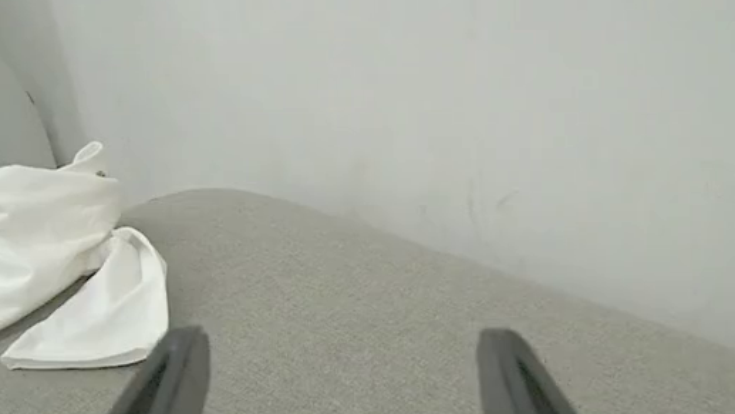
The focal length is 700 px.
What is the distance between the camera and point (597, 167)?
595 mm
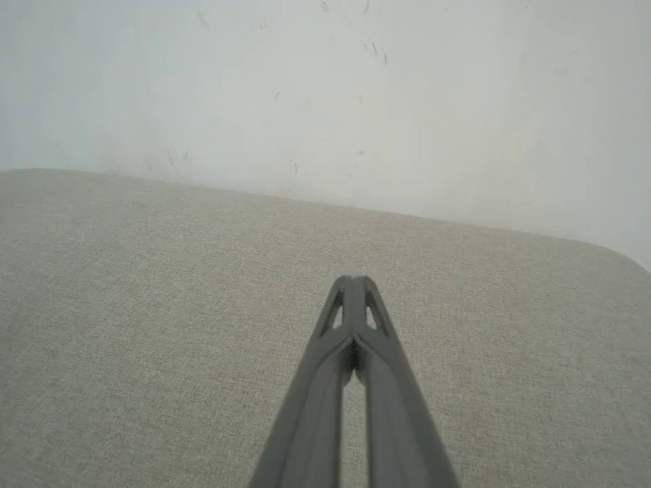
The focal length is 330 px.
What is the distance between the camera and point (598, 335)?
299 mm
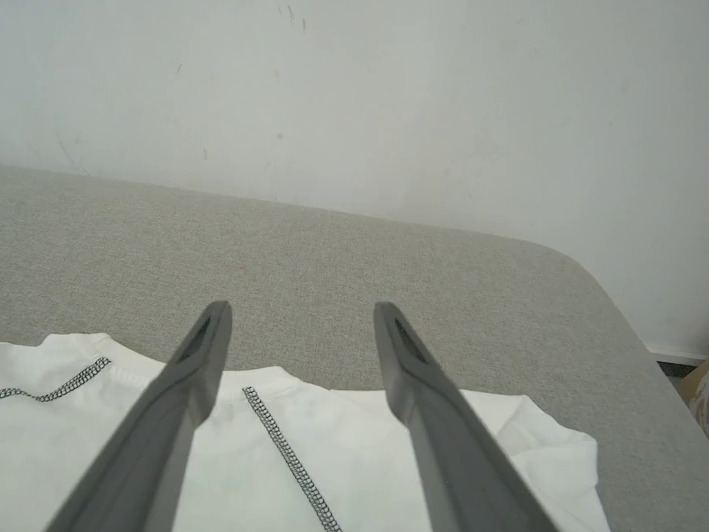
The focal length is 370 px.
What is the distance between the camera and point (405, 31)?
483 mm
